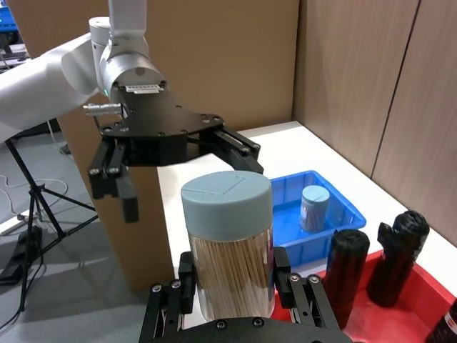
Camera-wise, the blue box seen at (305, 246) or the lid seen at (227, 207), which is closer?
Answer:
the lid
How wide should I open the fingers to get around the lid seen at (227, 207)? Roughly is fine.
Answer:
44 mm
Please give distance of the blue box seen at (305, 246) from the lid seen at (227, 207). Roughly is fine.
Answer:
379 mm
